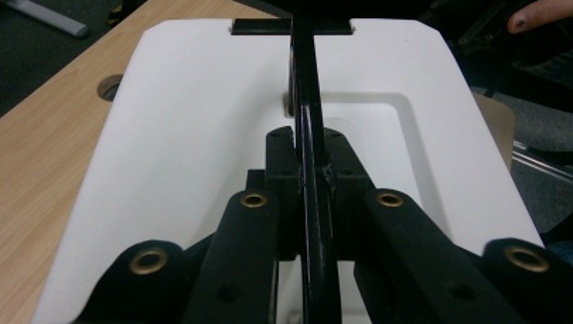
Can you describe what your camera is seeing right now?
I see a large white panel with a recessed area, resting on a light wooden surface. My black gripper parts, with brass-coloured rings, reach in from the bottom, and a dark bar runs up the middle of the view. Part of a person's hand shows at the top right, and there is dark carpet in the background.

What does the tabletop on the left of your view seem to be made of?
Wood or wood-effect laminate

Is the surface at (x=51, y=67) at a shallower depth than the surface at (x=262, y=218)?
no

What distance is there between the surface at (x=51, y=67) and the point seen at (x=307, y=84)? A rough figure will do.
The distance is about 159 centimeters.

Work out whether the point seen at (x=307, y=84) or the surface at (x=416, y=265) is the more distant one.
The point seen at (x=307, y=84) is further away.

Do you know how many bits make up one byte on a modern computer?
Eight

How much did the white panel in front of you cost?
I can't tell from the photo.

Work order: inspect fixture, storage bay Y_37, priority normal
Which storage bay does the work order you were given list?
Y_37

